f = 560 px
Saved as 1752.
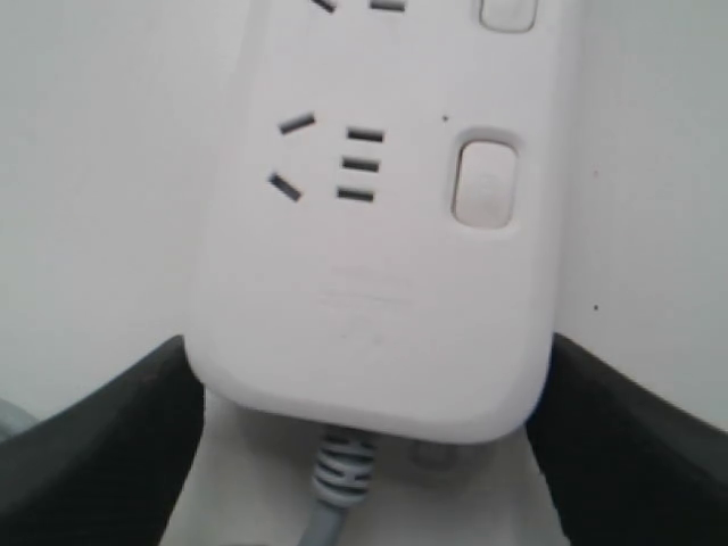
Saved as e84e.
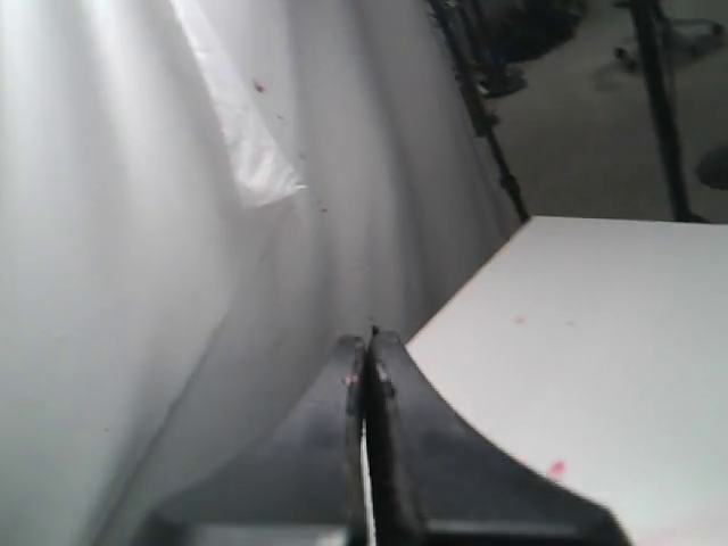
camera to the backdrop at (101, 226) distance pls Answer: I'd estimate 78.3 cm.
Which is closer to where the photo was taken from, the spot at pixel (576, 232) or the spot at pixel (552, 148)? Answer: The spot at pixel (576, 232) sits closer.
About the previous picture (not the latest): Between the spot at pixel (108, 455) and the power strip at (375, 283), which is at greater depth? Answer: My answer is the power strip at (375, 283).
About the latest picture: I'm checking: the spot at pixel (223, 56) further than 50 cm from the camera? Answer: Yes
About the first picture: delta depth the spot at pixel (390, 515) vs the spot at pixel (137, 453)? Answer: 6.2 cm more distance.
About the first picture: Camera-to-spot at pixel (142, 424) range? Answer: Roughly 8.1 cm from the viewpoint.
